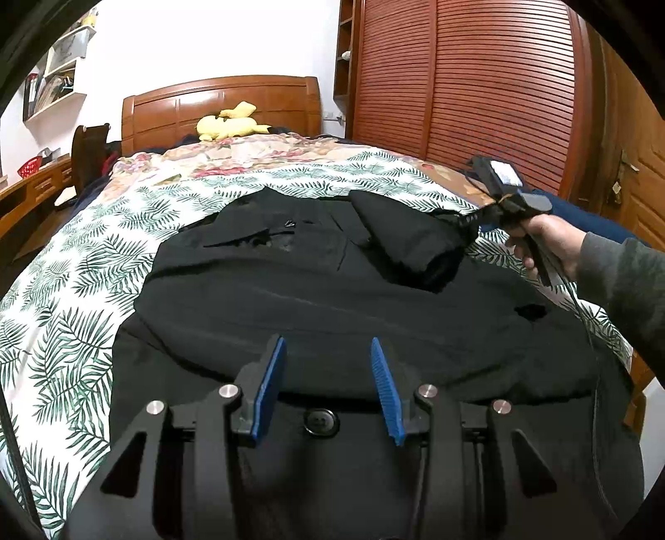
- Please report the distance between the lens and the point at (x=318, y=432).
- 14.2 centimeters
- Is the point at (x=486, y=241) further away from the camera than the point at (x=484, y=293)?
- yes
- Give a pixel on a dark round button, and its distance along the optical axis in centimeters.
- (x=321, y=422), 14.8 centimeters
